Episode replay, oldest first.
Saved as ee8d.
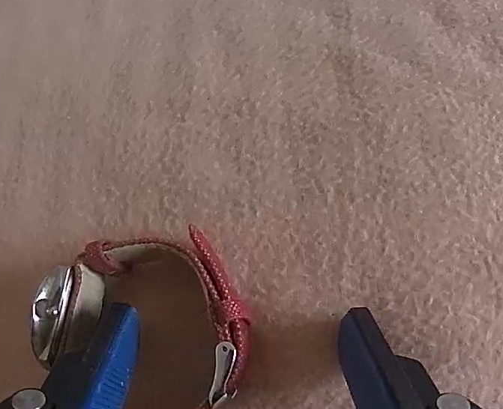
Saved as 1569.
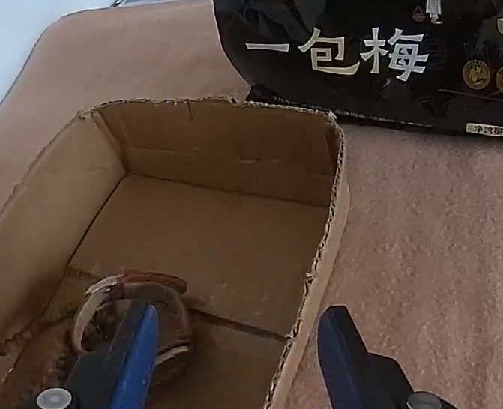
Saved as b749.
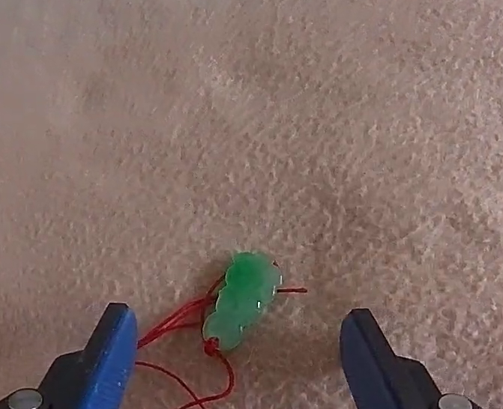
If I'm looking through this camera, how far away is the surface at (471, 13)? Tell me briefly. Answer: 15.7 cm, roughly.
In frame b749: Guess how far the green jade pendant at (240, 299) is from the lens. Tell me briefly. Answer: Maybe 13.7 cm.
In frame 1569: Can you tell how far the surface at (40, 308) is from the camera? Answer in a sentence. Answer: It's 25.5 cm away.
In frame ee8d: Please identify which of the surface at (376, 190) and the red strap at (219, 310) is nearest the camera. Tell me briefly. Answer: the red strap at (219, 310)
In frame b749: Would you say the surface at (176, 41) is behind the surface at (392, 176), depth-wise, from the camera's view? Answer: yes
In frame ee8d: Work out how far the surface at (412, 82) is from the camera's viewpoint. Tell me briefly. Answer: About 15.3 cm.
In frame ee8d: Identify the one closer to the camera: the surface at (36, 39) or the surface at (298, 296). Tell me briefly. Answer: Going with the surface at (298, 296).
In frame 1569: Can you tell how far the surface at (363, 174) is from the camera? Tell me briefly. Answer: Roughly 26.6 cm from the viewpoint.
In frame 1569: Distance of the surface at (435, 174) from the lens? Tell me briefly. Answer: 25.1 cm or so.
